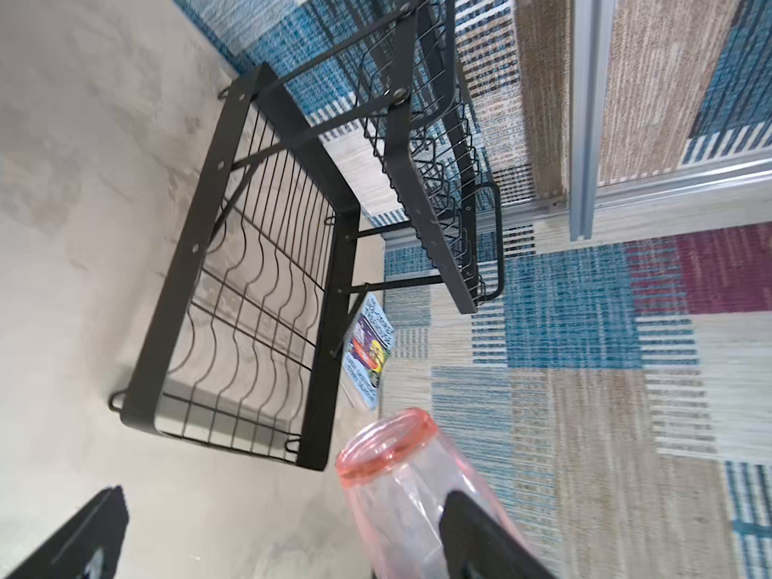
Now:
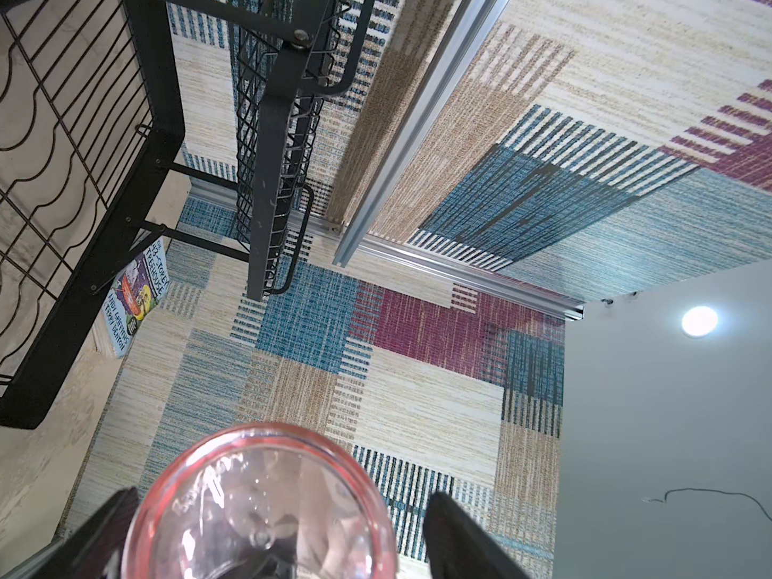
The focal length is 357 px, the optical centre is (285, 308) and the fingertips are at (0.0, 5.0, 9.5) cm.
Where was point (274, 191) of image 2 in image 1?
[430, 213]
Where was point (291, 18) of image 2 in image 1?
[386, 88]
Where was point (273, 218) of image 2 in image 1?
[442, 233]
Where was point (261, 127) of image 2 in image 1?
[394, 174]
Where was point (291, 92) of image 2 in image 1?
[406, 137]
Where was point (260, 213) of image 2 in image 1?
[429, 235]
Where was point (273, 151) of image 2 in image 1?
[410, 187]
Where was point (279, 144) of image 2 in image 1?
[412, 179]
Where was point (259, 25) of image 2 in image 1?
[369, 109]
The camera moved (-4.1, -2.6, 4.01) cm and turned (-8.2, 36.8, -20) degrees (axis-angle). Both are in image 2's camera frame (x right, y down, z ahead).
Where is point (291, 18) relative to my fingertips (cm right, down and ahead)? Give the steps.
In image 1: (386, 88)
Lens distortion: small, but non-square pixels can throw off triangulation
Depth ≈ 21.9 cm
Right of the camera ≈ 0.4 cm
Down from the camera ≈ -16.7 cm
From the fingertips = (right, down, depth) − fingertips = (0.4, -16.7, 21.9) − (0.0, 5.0, 9.5) = (0.4, -21.7, 12.4) cm
Between the fingers? no
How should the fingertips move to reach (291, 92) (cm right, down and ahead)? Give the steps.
In image 1: (406, 137)
Lens distortion: small, but non-square pixels can throw off triangulation
Depth ≈ 20.2 cm
Right of the camera ≈ 0.3 cm
Down from the camera ≈ -11.5 cm
From the fingertips = (right, down, depth) − fingertips = (0.3, -11.5, 20.2) − (0.0, 5.0, 9.5) = (0.3, -16.5, 10.7) cm
Between the fingers? no
